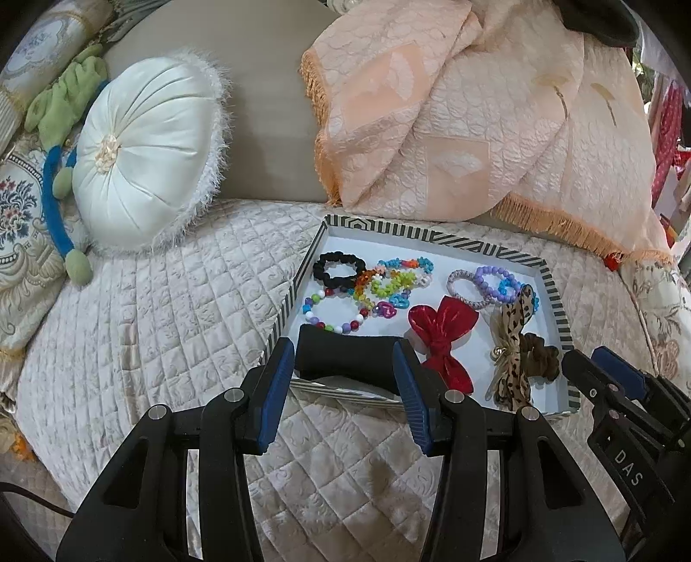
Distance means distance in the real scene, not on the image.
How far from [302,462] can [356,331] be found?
0.476ft

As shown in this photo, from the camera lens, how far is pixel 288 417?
22.0 centimetres

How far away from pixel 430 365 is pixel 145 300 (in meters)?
0.374

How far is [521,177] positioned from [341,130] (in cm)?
27.8

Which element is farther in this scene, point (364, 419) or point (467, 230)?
point (467, 230)

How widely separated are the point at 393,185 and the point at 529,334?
296mm

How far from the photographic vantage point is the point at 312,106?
36.2 cm

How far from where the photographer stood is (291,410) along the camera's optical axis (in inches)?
8.85

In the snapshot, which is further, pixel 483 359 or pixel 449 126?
pixel 449 126

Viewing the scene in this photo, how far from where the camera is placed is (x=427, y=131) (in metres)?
0.338

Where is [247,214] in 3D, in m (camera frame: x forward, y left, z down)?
(0.446, 0.169, -0.124)

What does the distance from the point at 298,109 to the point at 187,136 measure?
0.185 metres

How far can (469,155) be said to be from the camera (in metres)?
0.331

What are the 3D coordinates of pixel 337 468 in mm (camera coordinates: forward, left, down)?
(188, 3, 158)

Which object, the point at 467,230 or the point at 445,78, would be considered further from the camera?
the point at 467,230

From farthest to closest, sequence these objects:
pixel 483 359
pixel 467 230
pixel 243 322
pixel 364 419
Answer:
pixel 467 230 → pixel 243 322 → pixel 483 359 → pixel 364 419

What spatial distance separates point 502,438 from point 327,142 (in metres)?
0.376

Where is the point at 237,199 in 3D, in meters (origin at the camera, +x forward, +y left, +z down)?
(0.500, 0.214, -0.172)

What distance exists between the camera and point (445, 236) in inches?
13.22

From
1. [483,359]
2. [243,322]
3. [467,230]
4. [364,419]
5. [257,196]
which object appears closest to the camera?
[364,419]

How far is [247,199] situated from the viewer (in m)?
0.506

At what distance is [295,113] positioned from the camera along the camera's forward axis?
0.377 metres

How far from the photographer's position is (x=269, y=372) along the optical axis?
0.294ft
